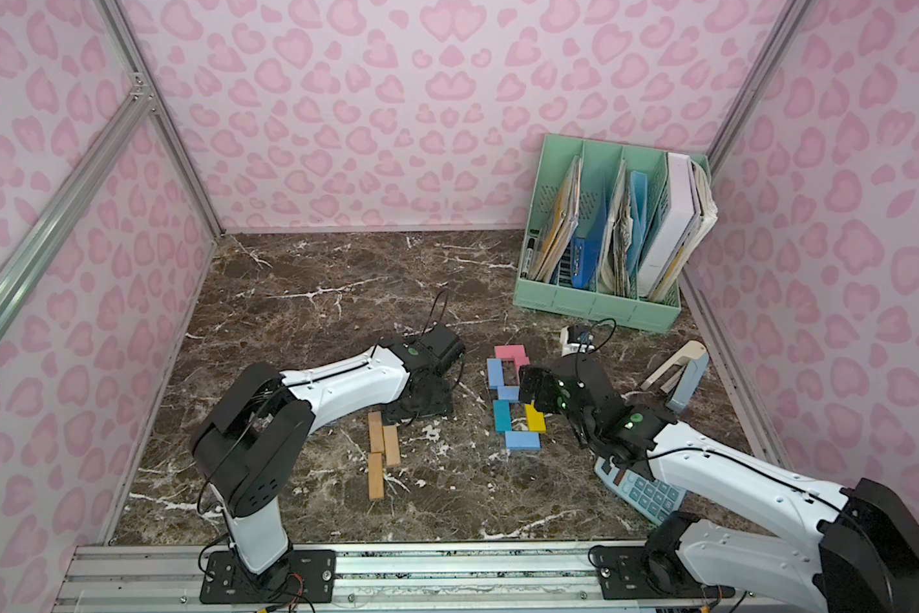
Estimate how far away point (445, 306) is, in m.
1.090
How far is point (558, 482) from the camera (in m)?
0.840
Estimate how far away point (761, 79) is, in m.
0.940
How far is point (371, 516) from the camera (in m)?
0.811
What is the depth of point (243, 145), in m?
1.091
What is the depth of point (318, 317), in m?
1.073
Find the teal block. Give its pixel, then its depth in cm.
(501, 408), 92.0 cm
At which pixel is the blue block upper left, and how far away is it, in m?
(495, 365), 0.977 m
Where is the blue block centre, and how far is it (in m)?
(514, 440), 0.880 m
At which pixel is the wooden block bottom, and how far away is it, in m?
(376, 470), 0.852 m
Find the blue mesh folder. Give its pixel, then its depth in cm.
(584, 266), 114.4 cm
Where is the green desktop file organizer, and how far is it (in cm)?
(609, 233), 94.0 cm
